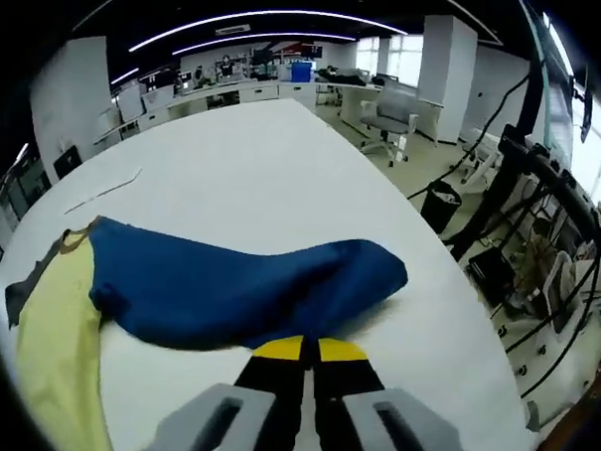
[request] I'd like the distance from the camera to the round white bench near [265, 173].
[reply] About 29.3 cm
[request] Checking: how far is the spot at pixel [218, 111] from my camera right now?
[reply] About 66.4 cm
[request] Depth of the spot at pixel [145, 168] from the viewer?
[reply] About 35.3 cm
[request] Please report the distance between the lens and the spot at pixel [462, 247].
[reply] About 38.2 cm
